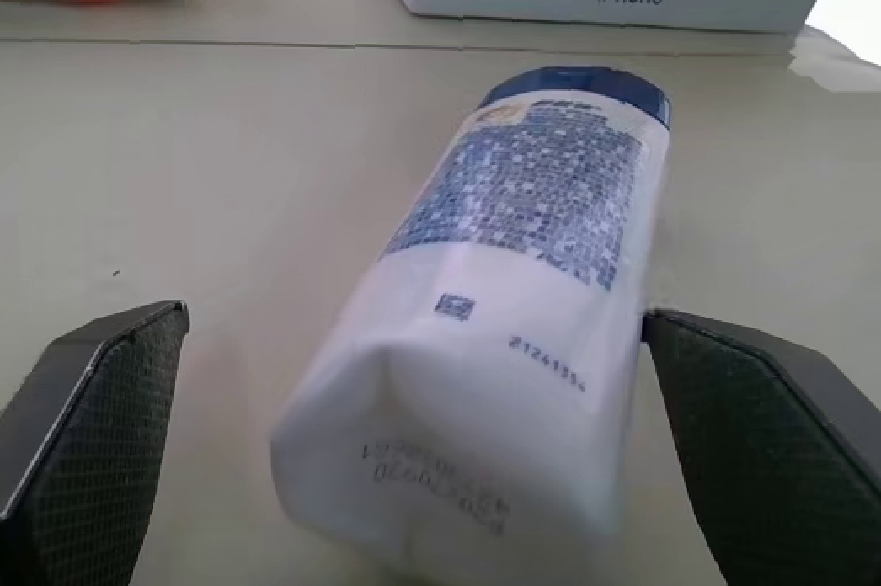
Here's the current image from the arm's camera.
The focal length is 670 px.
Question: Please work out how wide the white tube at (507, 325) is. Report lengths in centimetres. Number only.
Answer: 3.6

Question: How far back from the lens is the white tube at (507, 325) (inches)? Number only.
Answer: 3.1

